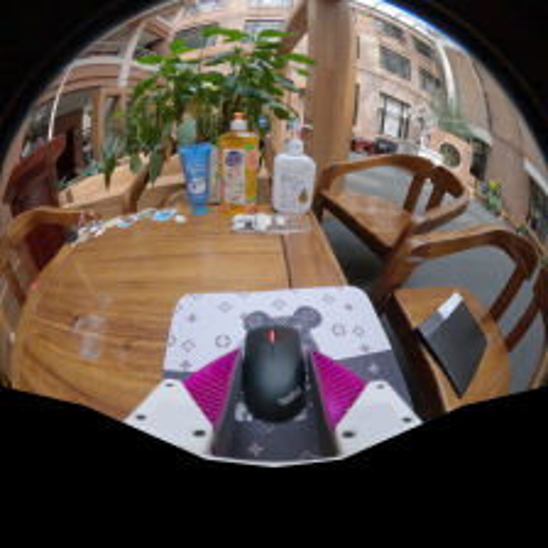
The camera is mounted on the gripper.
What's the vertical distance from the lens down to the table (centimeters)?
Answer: 20.5 cm
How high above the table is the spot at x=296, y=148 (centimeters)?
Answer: 14.6 cm
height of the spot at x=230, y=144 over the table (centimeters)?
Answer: 15.5 cm
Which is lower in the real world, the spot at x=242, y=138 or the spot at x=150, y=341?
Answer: the spot at x=150, y=341
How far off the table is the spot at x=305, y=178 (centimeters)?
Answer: 8.7 cm
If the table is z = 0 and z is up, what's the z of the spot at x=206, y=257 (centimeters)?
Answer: 0.0 cm
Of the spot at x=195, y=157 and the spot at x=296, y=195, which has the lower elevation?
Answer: the spot at x=296, y=195
